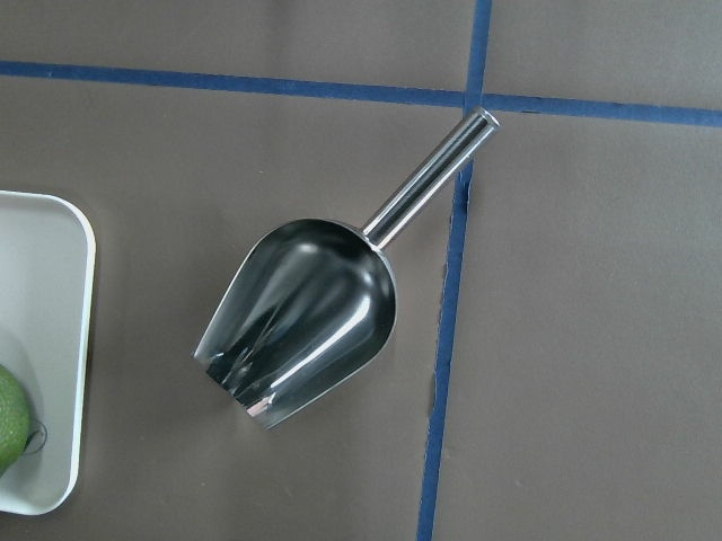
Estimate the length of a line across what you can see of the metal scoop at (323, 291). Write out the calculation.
Physical size ≈ 23.3 cm
Opposite edges: (226, 389), (495, 120)
Size in pixels = sqrt((495 - 226)^2 + (389 - 120)^2) = 380 px
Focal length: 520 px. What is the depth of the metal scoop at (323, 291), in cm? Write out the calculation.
Distance from the camera = focal length * physical size / size in pixels = 520 * 23.3 / 380 = 31.9 cm
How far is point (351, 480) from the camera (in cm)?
35.3
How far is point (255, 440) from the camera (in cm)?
35.9
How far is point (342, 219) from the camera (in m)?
0.34
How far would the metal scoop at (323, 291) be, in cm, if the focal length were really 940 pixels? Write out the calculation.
Distance from the camera = focal length * physical size / size in pixels = 940 * 23.3 / 380 = 57.6 cm
